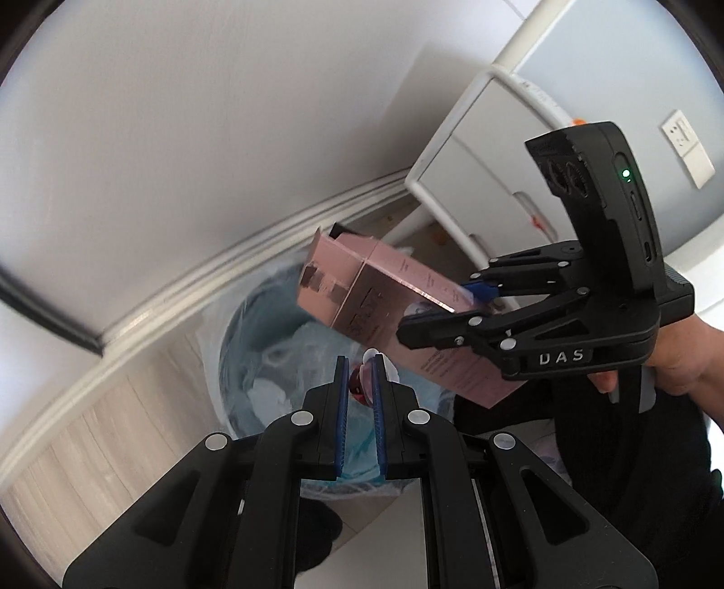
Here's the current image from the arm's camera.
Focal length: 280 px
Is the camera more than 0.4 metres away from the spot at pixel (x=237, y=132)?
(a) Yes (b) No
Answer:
b
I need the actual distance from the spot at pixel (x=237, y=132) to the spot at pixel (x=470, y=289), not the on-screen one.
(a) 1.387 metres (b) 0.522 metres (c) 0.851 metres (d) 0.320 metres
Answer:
d
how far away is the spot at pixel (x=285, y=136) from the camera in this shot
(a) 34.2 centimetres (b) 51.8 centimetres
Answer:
a
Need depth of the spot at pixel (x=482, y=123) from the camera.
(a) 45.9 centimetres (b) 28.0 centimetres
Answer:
b
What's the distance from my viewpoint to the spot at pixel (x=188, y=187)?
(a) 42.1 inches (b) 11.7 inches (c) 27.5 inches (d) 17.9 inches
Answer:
b
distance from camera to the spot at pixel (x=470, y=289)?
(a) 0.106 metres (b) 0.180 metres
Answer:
b
